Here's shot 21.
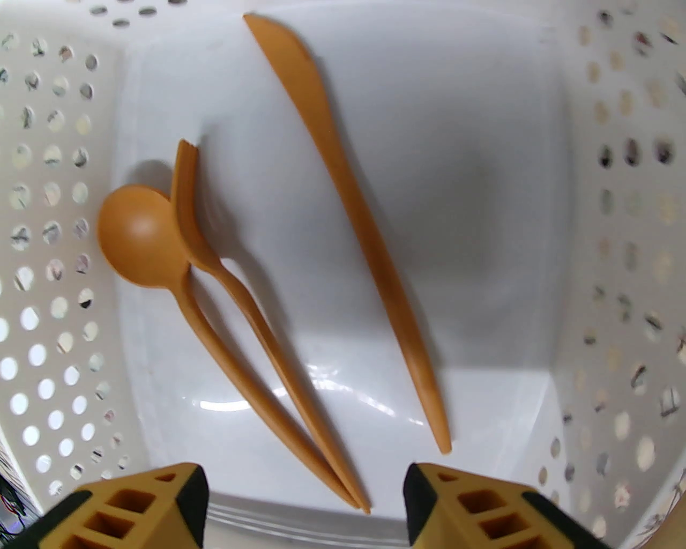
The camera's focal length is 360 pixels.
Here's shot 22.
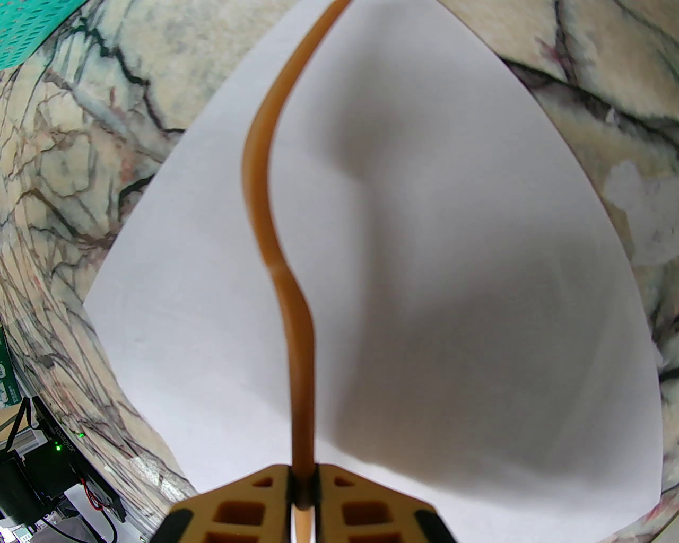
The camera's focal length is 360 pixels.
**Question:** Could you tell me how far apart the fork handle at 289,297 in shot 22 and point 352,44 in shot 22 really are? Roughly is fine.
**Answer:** Somewhere around 6 centimetres.

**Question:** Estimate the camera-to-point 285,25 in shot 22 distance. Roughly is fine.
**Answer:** Maybe 8 centimetres.

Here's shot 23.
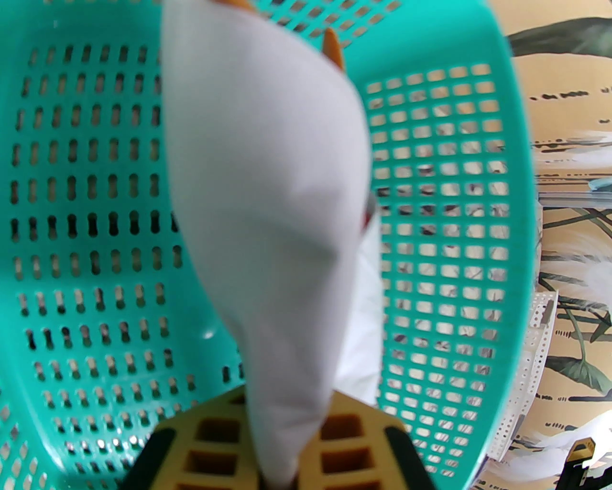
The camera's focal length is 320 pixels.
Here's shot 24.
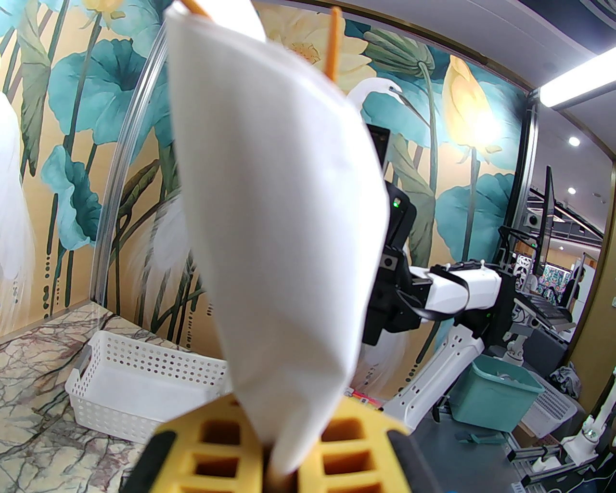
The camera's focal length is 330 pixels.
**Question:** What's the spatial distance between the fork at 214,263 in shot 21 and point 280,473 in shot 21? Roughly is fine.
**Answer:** It's about 10 centimetres.

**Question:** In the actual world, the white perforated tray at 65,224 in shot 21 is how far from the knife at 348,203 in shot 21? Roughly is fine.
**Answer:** Straight line: 11 centimetres.

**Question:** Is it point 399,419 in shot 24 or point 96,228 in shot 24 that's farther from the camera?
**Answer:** point 96,228 in shot 24

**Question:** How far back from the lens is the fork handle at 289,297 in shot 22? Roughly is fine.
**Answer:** 8 centimetres.

